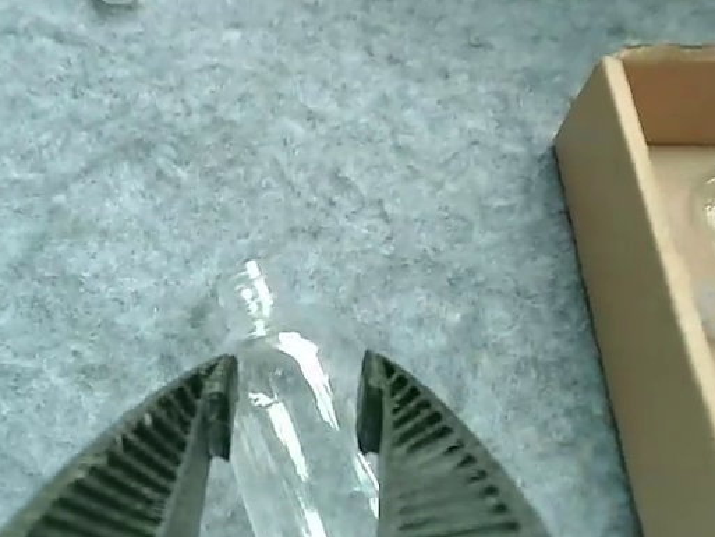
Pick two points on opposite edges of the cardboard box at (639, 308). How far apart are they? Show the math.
Real size ≈ 13.0 cm
Endpoints: (639, 48), (639, 515)
Apparent size = 515 - 48 = 467 px
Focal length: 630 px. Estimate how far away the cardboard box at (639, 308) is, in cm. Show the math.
Depth = focal length × real size / apparent size = 630 × 13.0 / 467 = 17.5 cm
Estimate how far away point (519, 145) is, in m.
0.218
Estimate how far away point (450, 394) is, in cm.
18.1
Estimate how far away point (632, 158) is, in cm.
16.8
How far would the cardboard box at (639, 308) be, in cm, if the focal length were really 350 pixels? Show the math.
Depth = focal length × real size / apparent size = 350 × 13.0 / 467 = 9.7 cm
